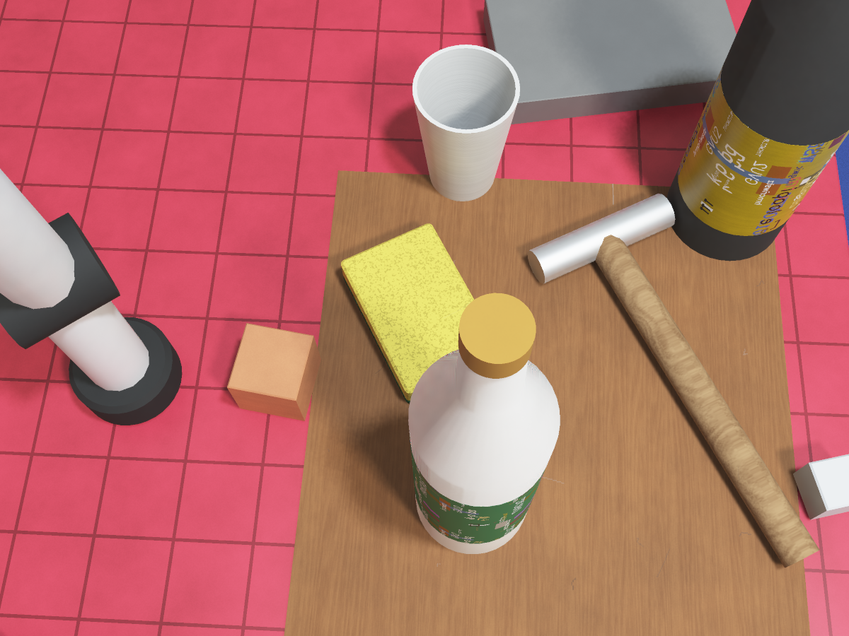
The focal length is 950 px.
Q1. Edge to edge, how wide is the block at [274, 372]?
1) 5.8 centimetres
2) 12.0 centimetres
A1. 1

